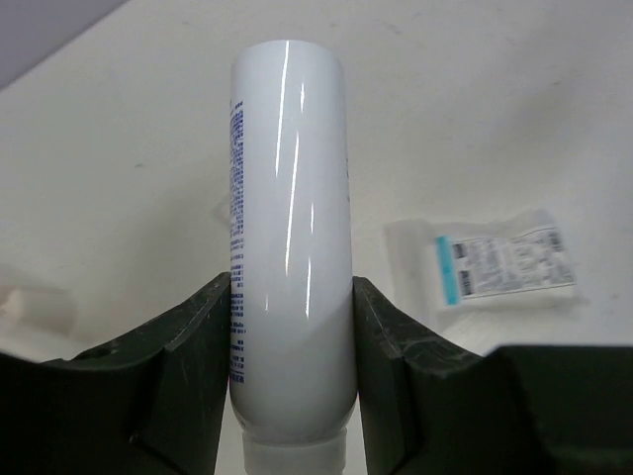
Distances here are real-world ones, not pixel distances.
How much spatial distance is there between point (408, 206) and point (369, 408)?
12.37 inches

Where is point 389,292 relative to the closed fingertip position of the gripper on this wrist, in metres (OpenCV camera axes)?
(0.083, 0.033, 0.229)

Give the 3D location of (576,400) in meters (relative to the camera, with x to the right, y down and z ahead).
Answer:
(0.022, 0.013, 0.031)

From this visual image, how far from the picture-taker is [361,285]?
5.10 inches

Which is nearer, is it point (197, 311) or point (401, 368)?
point (401, 368)

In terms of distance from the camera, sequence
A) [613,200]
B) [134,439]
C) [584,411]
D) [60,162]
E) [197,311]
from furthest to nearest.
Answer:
[60,162], [613,200], [197,311], [134,439], [584,411]

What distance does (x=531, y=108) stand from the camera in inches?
16.21

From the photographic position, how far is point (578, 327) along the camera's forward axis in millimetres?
365

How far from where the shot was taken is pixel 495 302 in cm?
34.4

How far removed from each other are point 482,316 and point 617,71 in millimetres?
309

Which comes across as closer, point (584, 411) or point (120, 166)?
point (584, 411)

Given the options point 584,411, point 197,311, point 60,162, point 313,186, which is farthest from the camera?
point 60,162

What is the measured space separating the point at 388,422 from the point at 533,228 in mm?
337

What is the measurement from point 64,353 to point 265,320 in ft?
1.161

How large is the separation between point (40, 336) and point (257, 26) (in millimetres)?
405

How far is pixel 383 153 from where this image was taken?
407mm

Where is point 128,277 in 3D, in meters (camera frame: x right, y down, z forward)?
(-0.183, 0.037, 0.390)

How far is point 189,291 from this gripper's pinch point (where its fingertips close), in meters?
0.264

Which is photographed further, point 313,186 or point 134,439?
point 313,186

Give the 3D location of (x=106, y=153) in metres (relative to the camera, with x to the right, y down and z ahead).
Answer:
(-0.220, -0.095, 0.418)

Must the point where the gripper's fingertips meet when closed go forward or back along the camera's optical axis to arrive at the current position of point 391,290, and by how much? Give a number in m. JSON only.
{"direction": "forward", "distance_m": 0.229}

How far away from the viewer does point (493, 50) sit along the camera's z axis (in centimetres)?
42.7

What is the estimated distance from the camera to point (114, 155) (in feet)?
1.368

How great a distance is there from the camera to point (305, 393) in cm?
11.3

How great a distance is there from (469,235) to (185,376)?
1.141ft

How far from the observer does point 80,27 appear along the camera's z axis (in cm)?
41.7

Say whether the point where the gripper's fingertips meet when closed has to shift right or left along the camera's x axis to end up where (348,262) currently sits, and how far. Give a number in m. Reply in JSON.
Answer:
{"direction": "right", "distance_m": 0.018}
